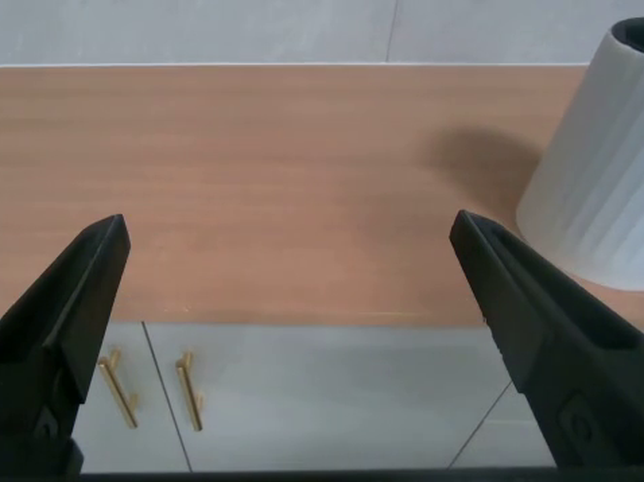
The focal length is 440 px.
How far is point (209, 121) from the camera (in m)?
0.672
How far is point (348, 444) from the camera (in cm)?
64.6
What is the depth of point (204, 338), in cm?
43.4
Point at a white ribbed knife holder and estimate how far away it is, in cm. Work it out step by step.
Position in the image: (604, 213)
Edge pixels: (604, 38), (604, 284)
Size in the image = 284 − 38 = 246 px
Physical size ≈ 21.8 cm
Depth = focal length × physical size ÷ size in the image = 440 × 21.8 ÷ 246 = 39.0 cm
